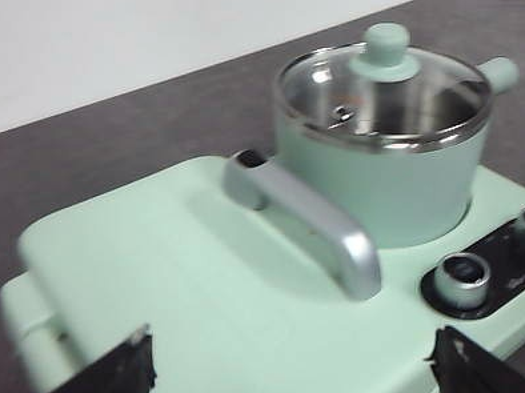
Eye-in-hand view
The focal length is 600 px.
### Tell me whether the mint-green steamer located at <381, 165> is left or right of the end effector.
right

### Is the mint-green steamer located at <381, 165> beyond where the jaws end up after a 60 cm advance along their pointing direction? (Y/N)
N

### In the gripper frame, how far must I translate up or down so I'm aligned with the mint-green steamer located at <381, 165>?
down 4.3 cm

